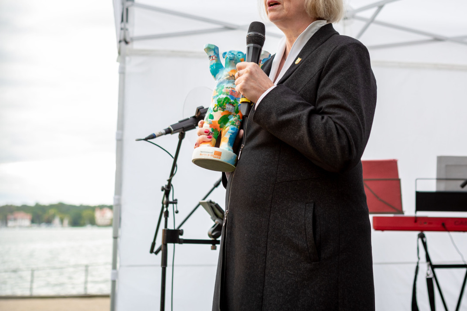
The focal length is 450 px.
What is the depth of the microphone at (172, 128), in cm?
214.8
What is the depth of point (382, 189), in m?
3.016
